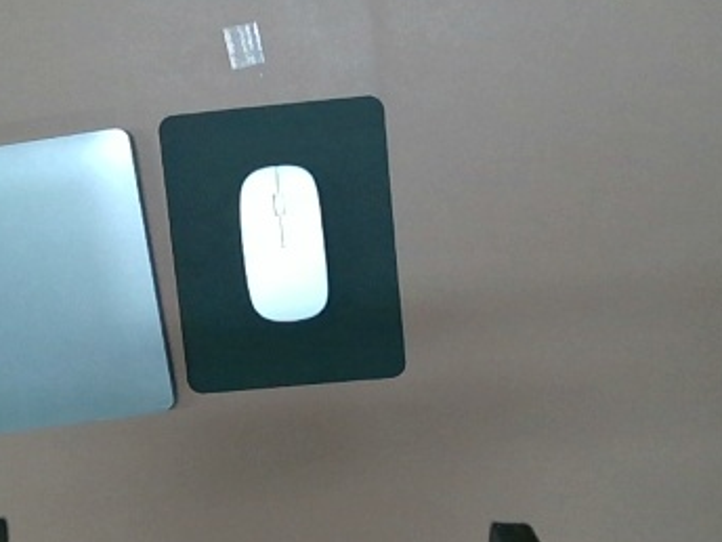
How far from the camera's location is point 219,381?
606 millimetres

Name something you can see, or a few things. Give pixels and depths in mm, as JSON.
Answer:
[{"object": "mouse", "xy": [284, 242], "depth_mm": 590}]

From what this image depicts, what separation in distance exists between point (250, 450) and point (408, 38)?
325mm

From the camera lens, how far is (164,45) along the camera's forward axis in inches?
22.27

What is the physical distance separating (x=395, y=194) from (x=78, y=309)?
0.25 m

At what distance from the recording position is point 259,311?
23.56 inches

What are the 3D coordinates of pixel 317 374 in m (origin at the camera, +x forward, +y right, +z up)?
(0.609, -0.033, -0.077)

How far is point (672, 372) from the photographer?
622 mm

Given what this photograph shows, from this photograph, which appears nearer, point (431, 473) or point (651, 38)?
point (651, 38)

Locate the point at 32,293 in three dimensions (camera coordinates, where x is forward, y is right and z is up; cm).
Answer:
(58.0, -24.0, -1.6)

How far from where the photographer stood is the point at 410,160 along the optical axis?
587mm

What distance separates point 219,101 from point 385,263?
16.7 cm

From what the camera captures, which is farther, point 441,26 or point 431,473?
point 431,473

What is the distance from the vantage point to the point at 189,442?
2.015 feet

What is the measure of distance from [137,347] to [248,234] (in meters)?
0.12

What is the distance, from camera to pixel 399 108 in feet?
1.91

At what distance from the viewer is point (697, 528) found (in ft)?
2.11
